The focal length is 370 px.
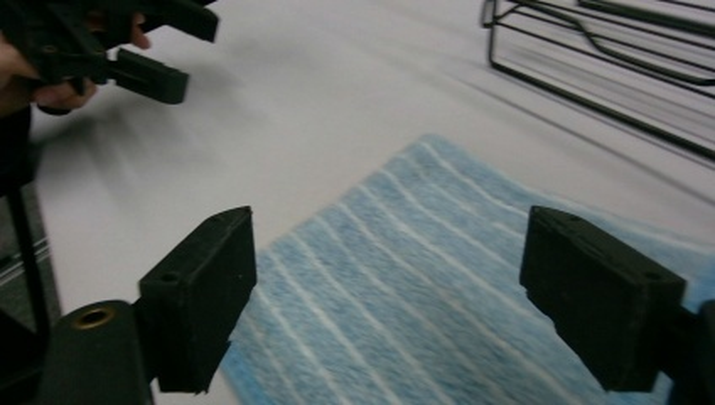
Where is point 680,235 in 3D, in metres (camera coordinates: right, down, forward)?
(0.146, 0.015, 0.165)

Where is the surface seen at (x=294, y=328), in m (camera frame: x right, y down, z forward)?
(-0.029, 0.058, 0.170)

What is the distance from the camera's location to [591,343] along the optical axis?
0.249ft

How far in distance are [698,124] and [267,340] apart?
25.6cm

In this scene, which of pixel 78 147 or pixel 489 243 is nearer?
pixel 489 243

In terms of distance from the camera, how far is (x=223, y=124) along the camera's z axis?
27.8cm

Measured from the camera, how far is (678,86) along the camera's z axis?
0.221 m

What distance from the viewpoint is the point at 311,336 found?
0.166 meters

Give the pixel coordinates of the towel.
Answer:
(405, 286)

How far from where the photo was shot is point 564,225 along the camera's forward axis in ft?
0.281

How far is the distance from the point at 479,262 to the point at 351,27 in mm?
257

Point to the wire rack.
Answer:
(607,58)

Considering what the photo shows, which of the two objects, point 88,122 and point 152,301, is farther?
point 88,122

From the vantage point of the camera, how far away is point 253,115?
10.94 inches

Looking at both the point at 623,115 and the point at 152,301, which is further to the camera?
the point at 623,115

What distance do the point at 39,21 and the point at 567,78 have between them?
323 millimetres

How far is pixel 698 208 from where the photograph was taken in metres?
0.172

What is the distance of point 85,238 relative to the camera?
0.229 meters

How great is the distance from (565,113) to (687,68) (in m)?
0.084
